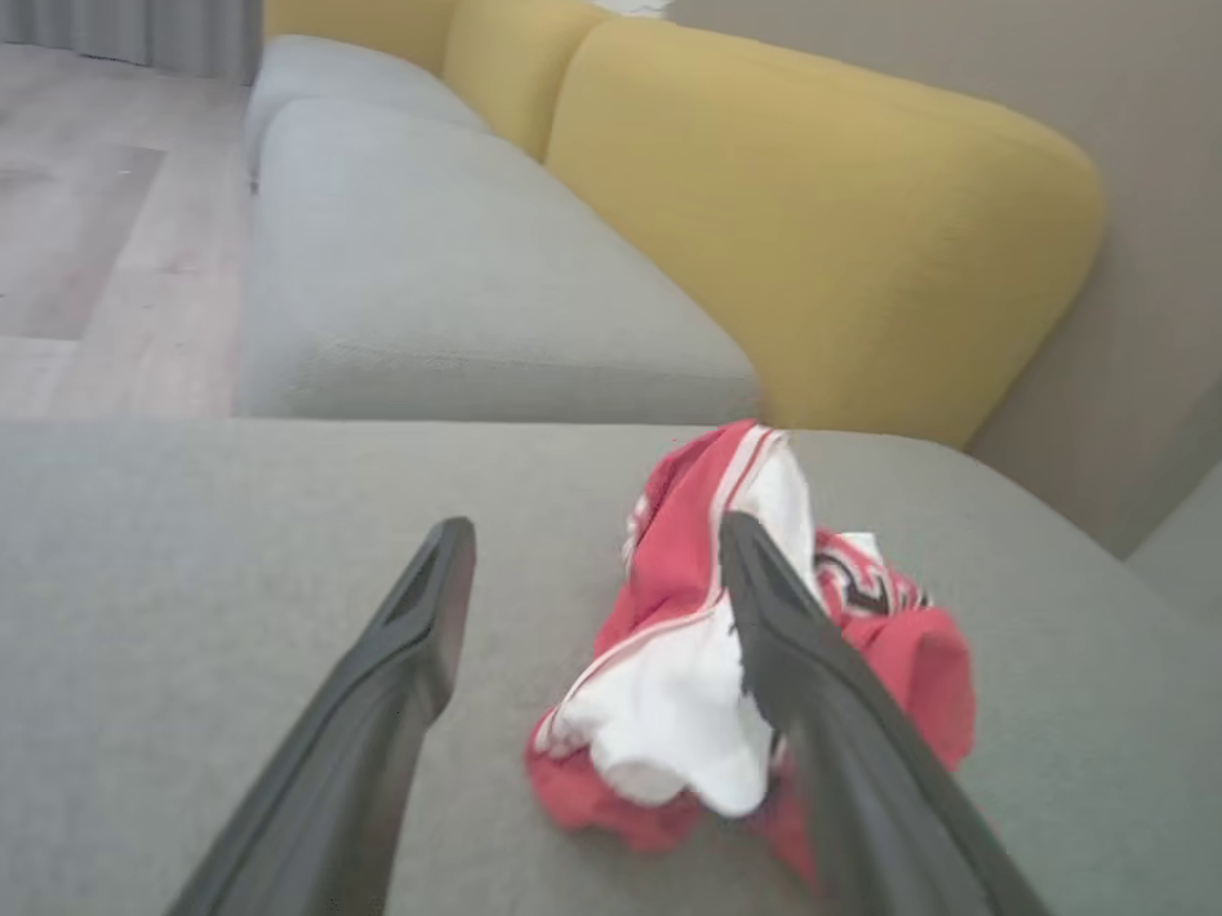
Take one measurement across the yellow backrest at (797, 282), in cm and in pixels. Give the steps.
True span: about 45.0 cm
Edges: (765, 404), (856, 69)
Span in the image = sqrt((856 - 765)^2 + (404 - 69)^2) = 347 px
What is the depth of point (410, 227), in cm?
75.3
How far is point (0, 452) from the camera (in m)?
0.300
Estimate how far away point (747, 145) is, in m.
0.897
